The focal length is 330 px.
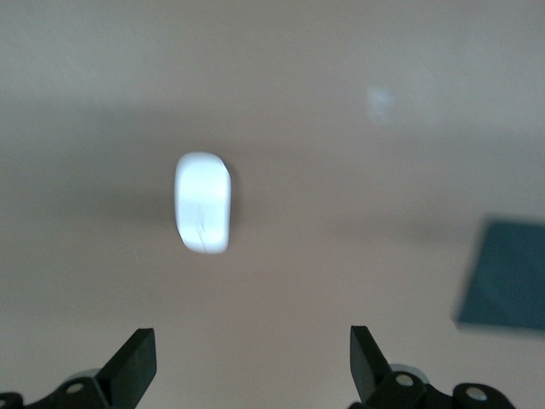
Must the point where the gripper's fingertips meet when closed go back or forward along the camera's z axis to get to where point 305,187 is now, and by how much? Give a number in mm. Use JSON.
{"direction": "forward", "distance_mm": 227}

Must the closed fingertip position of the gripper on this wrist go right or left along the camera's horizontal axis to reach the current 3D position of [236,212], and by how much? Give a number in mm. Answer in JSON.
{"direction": "left", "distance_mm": 37}

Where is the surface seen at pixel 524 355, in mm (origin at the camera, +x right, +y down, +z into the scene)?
(357, 212, 470)

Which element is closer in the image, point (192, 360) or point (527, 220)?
point (527, 220)

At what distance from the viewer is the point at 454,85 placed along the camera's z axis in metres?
0.353

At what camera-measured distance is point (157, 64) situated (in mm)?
349

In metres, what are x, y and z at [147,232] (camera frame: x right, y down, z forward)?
(-0.160, 0.030, 0.413)

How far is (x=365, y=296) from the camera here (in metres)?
0.441

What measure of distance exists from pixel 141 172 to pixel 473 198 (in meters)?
0.398

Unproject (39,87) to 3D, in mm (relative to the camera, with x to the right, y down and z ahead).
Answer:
(-257, -132, 357)

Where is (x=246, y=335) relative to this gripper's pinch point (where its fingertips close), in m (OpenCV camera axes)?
(-0.030, 0.116, 0.298)

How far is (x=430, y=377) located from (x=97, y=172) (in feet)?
1.763

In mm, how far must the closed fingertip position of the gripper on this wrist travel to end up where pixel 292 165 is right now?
248

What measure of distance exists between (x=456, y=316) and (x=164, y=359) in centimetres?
41.8

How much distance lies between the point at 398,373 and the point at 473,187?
0.352 metres

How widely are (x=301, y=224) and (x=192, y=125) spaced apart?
0.173 meters

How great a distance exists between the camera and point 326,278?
432 mm

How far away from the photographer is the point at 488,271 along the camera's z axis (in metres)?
0.427

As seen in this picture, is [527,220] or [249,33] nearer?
[249,33]

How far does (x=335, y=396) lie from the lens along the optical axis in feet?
1.635

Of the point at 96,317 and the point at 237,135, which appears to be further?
the point at 96,317

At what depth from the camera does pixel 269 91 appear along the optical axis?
1.171ft

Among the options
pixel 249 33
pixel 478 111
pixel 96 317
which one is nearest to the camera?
pixel 249 33

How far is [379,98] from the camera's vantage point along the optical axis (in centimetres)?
35.8

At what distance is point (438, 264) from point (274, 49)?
32.9 cm

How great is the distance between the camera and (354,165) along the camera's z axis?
383 mm

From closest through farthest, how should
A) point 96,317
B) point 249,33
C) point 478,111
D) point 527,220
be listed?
point 249,33, point 478,111, point 527,220, point 96,317
